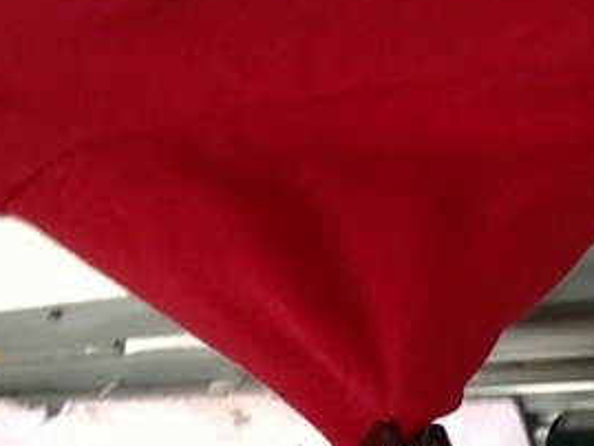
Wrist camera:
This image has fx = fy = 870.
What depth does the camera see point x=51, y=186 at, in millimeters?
309 mm
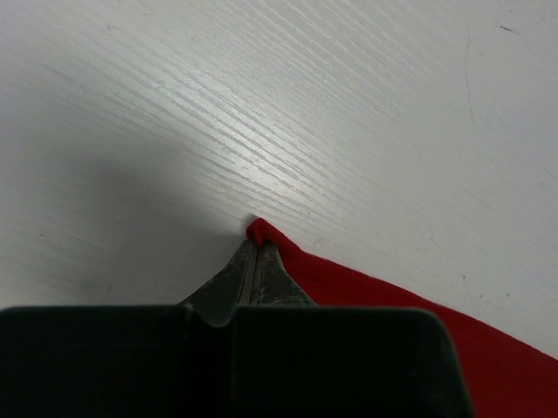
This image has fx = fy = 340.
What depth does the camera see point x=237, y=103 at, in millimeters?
140 mm
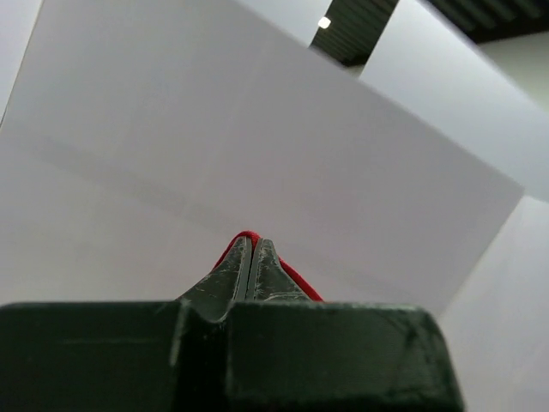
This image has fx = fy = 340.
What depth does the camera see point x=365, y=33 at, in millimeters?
3274 mm
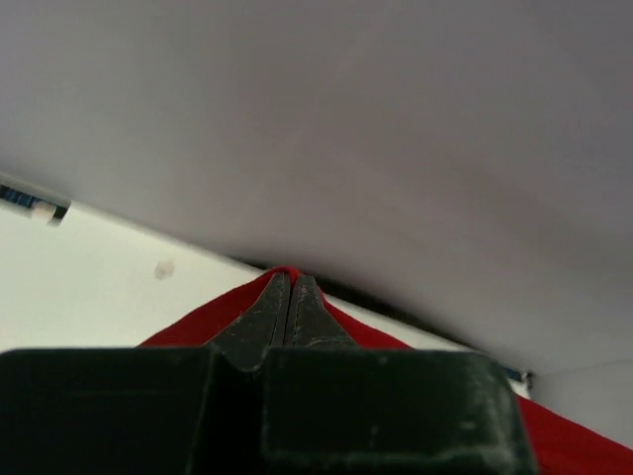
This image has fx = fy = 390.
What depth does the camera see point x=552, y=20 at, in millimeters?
315 mm
